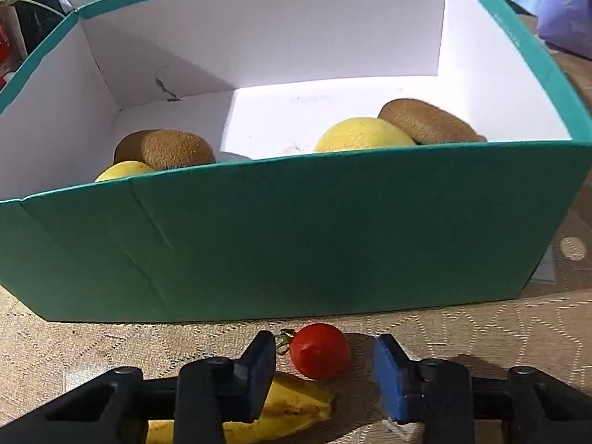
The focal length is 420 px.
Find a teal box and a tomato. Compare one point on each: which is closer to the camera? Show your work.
Teal box: pixel (254, 57), depth ~ 30.0 cm
Tomato: pixel (319, 347), depth ~ 17.5 cm
Comparison: 17.5 < 30.0
Answer: tomato
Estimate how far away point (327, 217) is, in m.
0.139
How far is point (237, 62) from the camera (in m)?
0.303
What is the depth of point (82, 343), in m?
0.207
